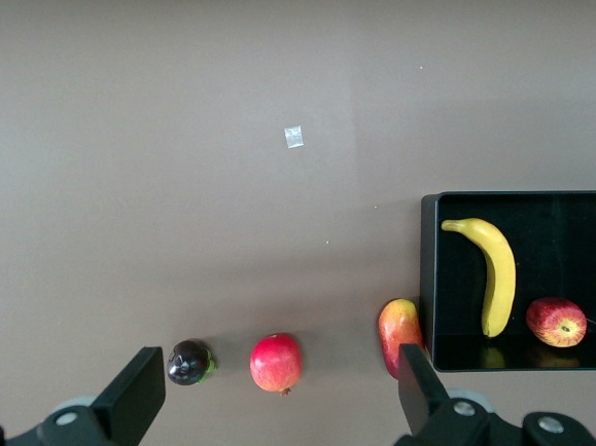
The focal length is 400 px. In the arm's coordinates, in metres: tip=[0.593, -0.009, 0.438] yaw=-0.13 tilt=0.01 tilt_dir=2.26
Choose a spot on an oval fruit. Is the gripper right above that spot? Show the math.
Oval fruit: pixel (398, 318)
Going straight down, the gripper lands at: (304, 220)
Gap right in the picture ~ 0.133 m
Gap up in the picture ~ -0.139 m
Picture right, in the arm's axes = (cos(yaw), sin(yaw)) = (cos(-0.13), sin(-0.13)) = (0.992, -0.130)
Picture up, in the arm's axes = (-sin(yaw), cos(yaw)) = (0.130, 0.992)
Move = gap right * picture right + gap up * picture up = 0.133 * (0.992, -0.130) + (-0.139) * (0.130, 0.992) = (0.114, -0.155) m
New position = tip + move = (0.593, -0.009) + (0.114, -0.155) = (0.707, -0.164) m
Length of the move = sqrt(0.114**2 + (-0.155)**2) = 0.192 m
Lined up (within 0.02 m)? 0.192 >= 0.02, so no
